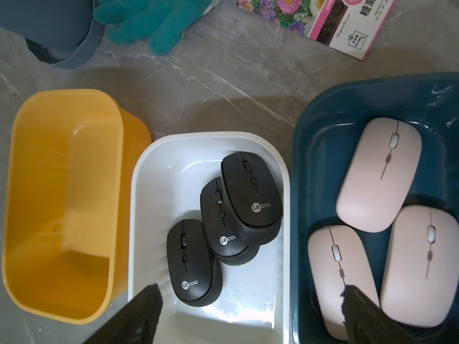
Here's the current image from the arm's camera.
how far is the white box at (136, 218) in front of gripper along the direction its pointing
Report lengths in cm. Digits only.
11.0
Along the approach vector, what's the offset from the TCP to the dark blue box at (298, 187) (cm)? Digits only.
9.8
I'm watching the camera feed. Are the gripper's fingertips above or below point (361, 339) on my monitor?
above
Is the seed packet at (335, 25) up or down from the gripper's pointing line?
up
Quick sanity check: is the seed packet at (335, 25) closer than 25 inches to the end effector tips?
yes
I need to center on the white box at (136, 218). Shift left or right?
left
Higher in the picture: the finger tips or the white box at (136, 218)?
the white box at (136, 218)
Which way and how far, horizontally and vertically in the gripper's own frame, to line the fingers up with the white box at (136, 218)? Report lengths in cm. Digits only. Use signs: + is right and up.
-11.4, -4.0
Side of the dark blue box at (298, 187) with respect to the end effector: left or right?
right
